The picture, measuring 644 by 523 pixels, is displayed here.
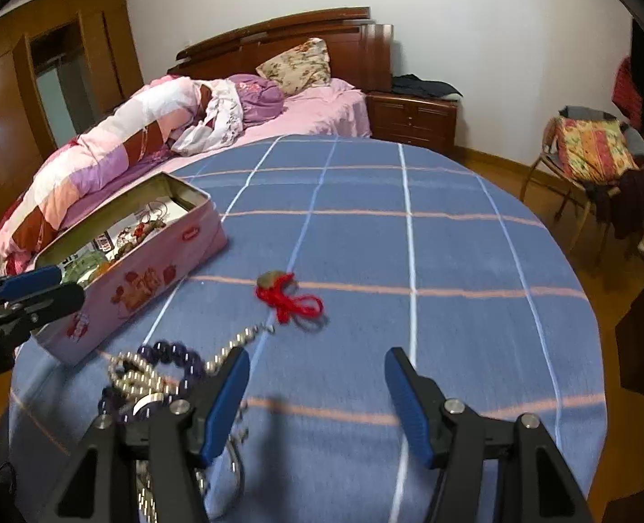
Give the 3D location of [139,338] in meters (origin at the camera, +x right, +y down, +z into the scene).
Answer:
(-0.137, 0.056, 0.171)

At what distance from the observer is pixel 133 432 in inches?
2.30

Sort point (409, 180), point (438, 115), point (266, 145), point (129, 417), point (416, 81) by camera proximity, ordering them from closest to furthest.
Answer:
point (129, 417) → point (409, 180) → point (266, 145) → point (438, 115) → point (416, 81)

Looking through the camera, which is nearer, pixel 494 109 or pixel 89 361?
pixel 89 361

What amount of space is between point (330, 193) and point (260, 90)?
3.570 ft

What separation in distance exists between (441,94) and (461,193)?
1.481 meters

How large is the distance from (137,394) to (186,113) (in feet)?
3.554

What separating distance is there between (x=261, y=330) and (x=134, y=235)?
0.187m

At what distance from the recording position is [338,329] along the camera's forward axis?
0.545ft

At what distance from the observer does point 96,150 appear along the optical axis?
26.28 inches

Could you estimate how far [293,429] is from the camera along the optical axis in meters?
0.122

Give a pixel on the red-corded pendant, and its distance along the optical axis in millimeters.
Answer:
(285,300), 179 millimeters

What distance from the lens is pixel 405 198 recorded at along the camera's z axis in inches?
10.25

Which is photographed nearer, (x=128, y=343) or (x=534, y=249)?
(x=128, y=343)

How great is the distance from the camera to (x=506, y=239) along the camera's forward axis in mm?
203

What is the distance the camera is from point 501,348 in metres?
0.137

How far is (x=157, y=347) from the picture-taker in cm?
15.4

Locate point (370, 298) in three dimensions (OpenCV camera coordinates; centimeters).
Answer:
(3.2, 2.4, 18.1)
